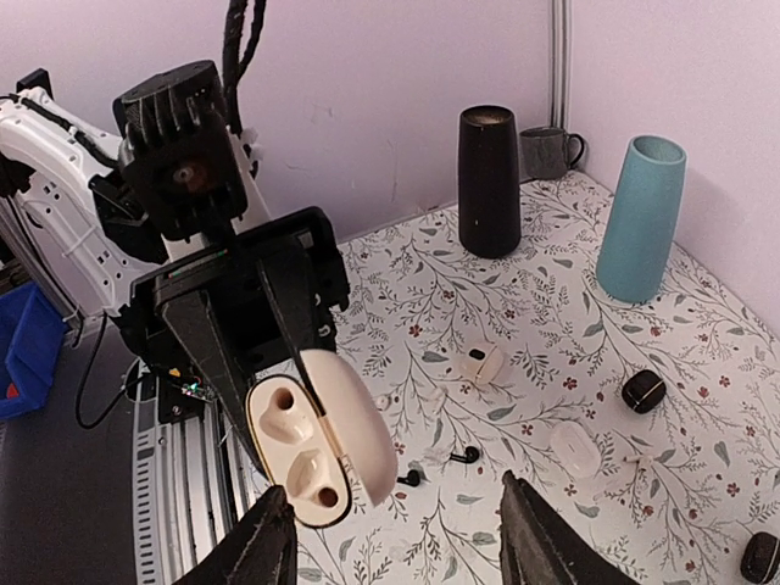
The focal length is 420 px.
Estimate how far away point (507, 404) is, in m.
0.44
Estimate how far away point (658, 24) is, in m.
0.43
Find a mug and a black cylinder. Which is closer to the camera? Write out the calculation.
Mug: at (549, 159), depth ~ 72.1 cm
Black cylinder: at (489, 170), depth ~ 51.3 cm
Depths: 51.3 < 72.1
Answer: black cylinder
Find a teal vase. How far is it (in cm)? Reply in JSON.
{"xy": [646, 207], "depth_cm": 40.7}
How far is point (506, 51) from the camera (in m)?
0.64
